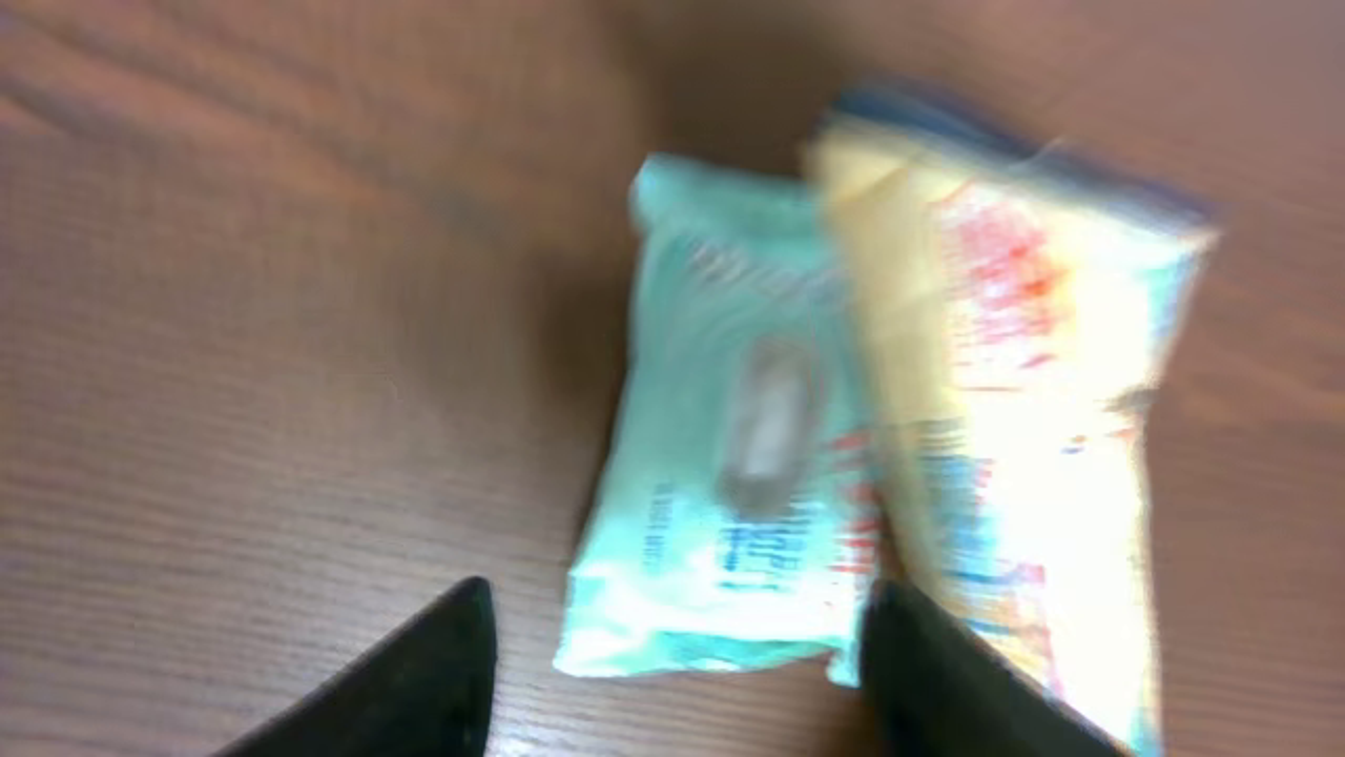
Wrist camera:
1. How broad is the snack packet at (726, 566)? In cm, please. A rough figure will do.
6 centimeters
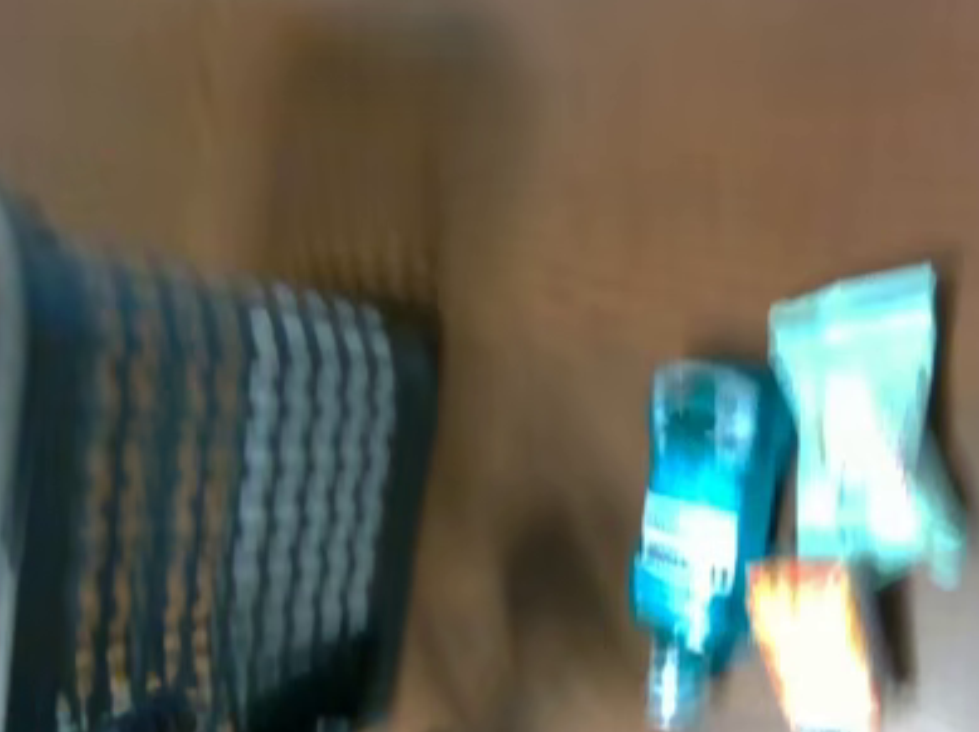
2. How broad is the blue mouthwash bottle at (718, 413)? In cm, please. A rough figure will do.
7 centimeters
